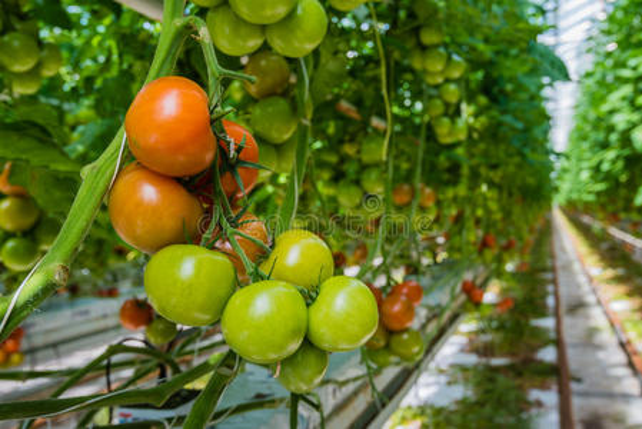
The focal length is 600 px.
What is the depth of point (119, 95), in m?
0.96
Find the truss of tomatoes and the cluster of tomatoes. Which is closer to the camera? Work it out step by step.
Truss of tomatoes: pixel (215, 268), depth ≈ 42.4 cm
Cluster of tomatoes: pixel (441, 83), depth ≈ 145.2 cm
Depths: 42.4 < 145.2
Closer: truss of tomatoes
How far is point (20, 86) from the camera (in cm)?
104.2
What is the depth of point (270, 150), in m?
0.82
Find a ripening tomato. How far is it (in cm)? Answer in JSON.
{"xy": [172, 127], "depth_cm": 40.5}
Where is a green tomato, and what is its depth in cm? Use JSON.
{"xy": [189, 283], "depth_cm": 41.3}
